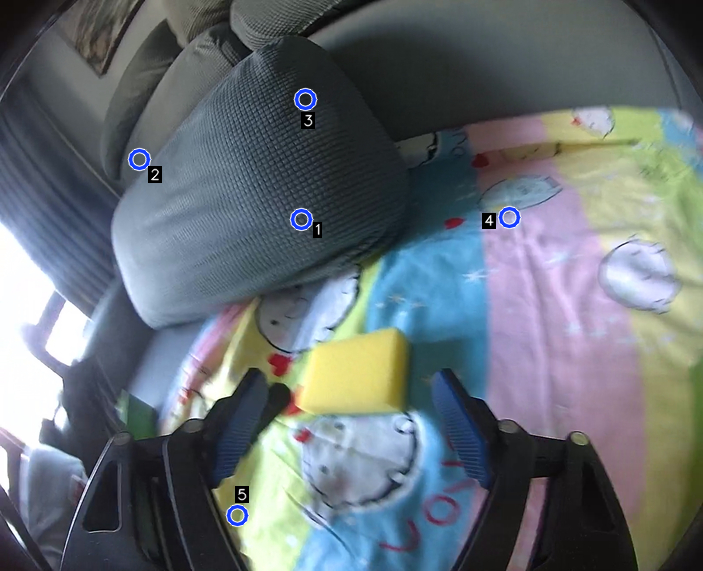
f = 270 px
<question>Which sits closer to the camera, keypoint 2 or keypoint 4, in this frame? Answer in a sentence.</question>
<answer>Depth-wise, of keypoint 2 and keypoint 4, the nearer is keypoint 4.</answer>
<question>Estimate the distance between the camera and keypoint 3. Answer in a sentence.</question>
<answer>The scene depth at keypoint 3 is 234mm.</answer>
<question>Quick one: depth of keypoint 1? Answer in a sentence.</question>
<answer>Keypoint 1 sits 271mm from the camera.</answer>
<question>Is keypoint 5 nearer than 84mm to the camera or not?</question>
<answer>no</answer>
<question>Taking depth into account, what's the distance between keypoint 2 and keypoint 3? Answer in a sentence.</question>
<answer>Going straight from keypoint 2 to keypoint 3 covers 661mm.</answer>
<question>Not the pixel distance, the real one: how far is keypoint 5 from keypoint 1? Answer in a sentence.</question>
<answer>The estimated distance from keypoint 1 to keypoint 5 is 332mm.</answer>
